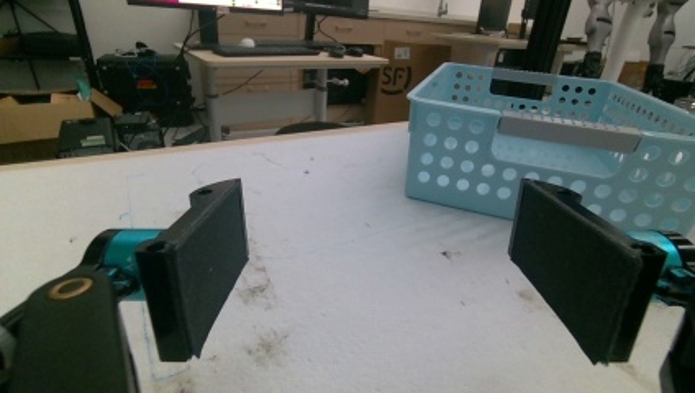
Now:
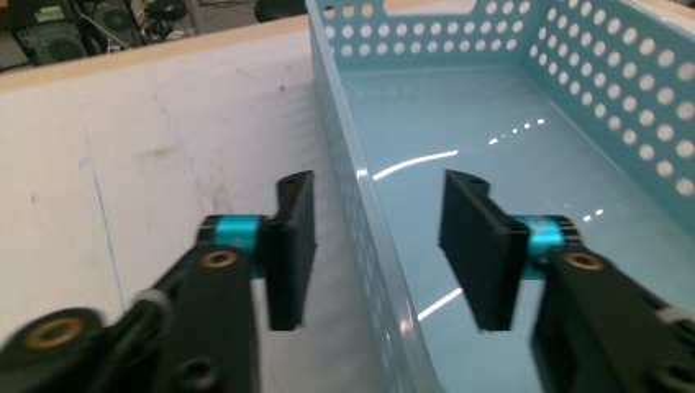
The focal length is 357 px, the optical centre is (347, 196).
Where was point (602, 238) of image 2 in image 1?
hidden
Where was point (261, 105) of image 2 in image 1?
[288, 182]
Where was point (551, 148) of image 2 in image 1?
hidden
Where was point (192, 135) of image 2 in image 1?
hidden
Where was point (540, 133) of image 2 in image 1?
hidden
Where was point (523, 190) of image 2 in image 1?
hidden
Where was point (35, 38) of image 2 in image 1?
hidden
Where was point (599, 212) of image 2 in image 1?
hidden
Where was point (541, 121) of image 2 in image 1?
hidden
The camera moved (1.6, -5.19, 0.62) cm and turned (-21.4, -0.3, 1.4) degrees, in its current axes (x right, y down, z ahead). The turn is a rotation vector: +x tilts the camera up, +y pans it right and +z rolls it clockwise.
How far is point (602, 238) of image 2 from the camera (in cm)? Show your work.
Same point in image 1: hidden, so can't triangulate
Estimated depth ~ 20.6 cm
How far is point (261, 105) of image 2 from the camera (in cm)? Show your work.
Same point in image 1: (288, 182)
Lens distortion: small
Without the rotation = (288, 182) rotated by (21.4, 0.3, -1.4) degrees = (283, 41)
Disparity in y = 41 - 105 = -64 px
Pixels from centre = 41 - 196 = -155 px
Depth = (focal length * move down - pixels from centre * move ahead) / disparity = (357 * (-5.19) - (-155) * 0.62) / (-64) = (-1852.83 - (-96.1)) / (-64) = -1756.73 / (-64) = 27.4 cm
